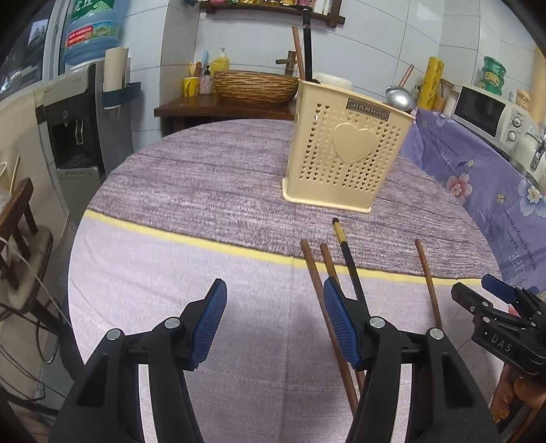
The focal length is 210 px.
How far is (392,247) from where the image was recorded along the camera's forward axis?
0.241 metres

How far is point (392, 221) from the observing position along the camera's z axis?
286 mm

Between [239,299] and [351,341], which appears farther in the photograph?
[239,299]

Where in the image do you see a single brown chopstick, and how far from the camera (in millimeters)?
(428, 279), 203 millimeters

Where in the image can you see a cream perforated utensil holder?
(344, 158)

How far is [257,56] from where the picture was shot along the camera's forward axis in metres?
0.902

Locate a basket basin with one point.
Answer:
(254, 85)

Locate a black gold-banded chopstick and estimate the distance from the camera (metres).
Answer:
(348, 258), 0.213 metres

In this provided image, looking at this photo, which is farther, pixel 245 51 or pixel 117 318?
pixel 245 51

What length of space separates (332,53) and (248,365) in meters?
1.337

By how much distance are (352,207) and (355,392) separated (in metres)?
0.234

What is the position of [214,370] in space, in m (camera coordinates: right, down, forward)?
(-0.042, 0.104, 0.118)

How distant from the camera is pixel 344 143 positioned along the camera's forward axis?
8.68 inches

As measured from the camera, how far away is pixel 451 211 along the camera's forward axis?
0.351 m

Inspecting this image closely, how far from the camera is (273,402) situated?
0.346ft

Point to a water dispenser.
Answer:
[77,109]

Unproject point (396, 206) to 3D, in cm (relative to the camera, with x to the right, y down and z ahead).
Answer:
(20.9, -2.6, 31.9)

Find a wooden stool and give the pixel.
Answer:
[18, 216]

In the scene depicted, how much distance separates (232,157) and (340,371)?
0.347 metres

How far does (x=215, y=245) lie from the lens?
0.679ft

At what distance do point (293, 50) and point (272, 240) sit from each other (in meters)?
1.161

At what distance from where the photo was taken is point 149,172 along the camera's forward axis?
0.293 m

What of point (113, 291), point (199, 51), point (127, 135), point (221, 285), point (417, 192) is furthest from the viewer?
point (199, 51)
